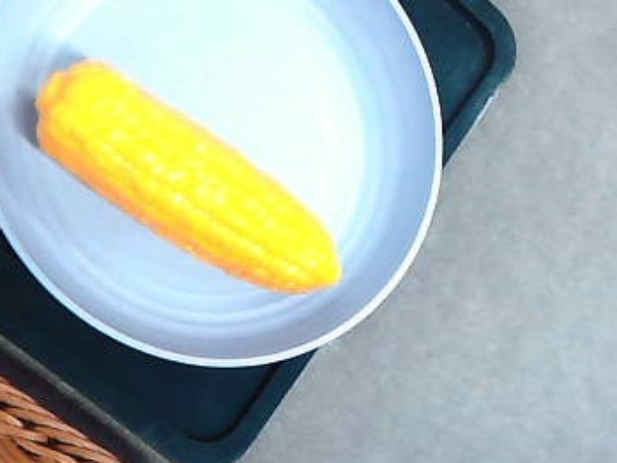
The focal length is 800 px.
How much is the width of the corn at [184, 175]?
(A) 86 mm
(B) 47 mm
(B)
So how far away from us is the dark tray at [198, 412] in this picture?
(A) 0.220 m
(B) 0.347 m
(B)
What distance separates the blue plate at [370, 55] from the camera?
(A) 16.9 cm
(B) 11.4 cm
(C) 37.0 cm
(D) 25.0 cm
(C)
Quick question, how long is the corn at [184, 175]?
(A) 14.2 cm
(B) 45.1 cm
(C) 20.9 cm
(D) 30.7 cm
(A)
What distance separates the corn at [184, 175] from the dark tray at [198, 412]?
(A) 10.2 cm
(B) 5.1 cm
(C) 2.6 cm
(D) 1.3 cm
(A)
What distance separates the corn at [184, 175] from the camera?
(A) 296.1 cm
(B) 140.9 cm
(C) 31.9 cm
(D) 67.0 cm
(C)
